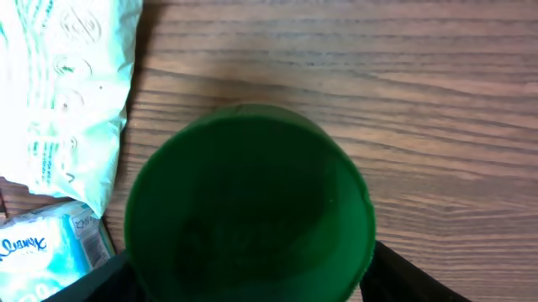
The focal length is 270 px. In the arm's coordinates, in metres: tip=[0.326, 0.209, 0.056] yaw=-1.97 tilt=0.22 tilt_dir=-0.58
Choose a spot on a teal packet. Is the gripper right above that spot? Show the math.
Teal packet: at (55, 242)
Going straight down, the gripper lands at: (266, 249)
Gap right in the image: about -0.103 m
Gap up in the image: about -0.020 m (measured in the arm's xy plane; from this camera angle, the point appears above the landing spot)
Image right, in the arm's axes = (cos(yaw), sin(yaw)) = (cos(-1.97), sin(-1.97)) = (-0.389, -0.921)
Image up, in the arm's axes = (-sin(yaw), cos(yaw)) = (0.921, -0.389)
Move = gap right * image right + gap up * image up = -0.103 * (-0.389, -0.921) + (-0.020) * (0.921, -0.389) = (0.022, 0.103) m
New position = tip + move = (0.326, 0.209) + (0.022, 0.103) = (0.348, 0.312) m
Length of the move = sqrt(0.022^2 + 0.103^2) = 0.105 m
Lined up (within 0.02 m)? 0.105 >= 0.02, so no
